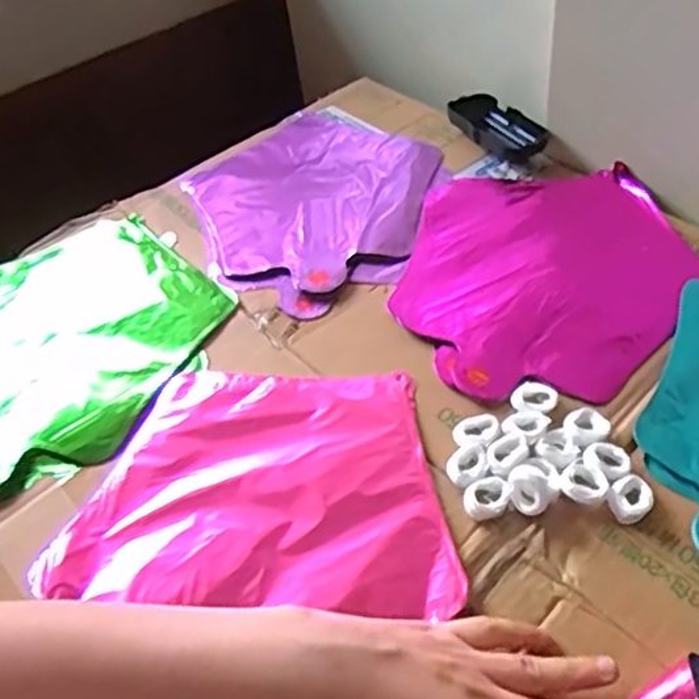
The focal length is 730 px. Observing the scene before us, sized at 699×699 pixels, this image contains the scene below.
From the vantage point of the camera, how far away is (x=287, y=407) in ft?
1.667

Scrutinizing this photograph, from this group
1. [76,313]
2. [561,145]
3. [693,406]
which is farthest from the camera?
[561,145]

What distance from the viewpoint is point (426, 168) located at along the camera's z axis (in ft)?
2.244

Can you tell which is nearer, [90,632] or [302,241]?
[90,632]

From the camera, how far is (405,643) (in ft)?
1.173

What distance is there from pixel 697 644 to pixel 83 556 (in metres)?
0.344

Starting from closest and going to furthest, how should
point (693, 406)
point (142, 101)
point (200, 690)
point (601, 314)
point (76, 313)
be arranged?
point (200, 690) → point (693, 406) → point (601, 314) → point (76, 313) → point (142, 101)

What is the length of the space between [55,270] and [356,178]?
0.913 feet

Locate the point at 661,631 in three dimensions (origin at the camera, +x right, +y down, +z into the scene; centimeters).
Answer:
(16.3, 14.5, 39.7)

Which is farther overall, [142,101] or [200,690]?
[142,101]

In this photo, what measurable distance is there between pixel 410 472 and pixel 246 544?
107 mm

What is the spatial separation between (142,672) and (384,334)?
0.282 m

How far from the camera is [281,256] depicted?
609mm

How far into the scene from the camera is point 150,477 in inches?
19.11

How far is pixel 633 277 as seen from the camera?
22.31 inches

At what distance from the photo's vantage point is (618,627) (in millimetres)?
400

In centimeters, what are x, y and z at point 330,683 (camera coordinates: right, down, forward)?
(-0.8, 14.0, 33.0)

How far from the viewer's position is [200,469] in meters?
0.485

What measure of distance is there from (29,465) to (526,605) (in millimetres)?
328

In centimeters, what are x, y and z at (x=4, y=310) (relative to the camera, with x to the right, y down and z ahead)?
(-28.8, -3.5, 62.4)

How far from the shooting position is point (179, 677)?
33.6cm

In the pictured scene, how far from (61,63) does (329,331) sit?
0.753 meters

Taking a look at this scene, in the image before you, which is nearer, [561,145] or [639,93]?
[639,93]
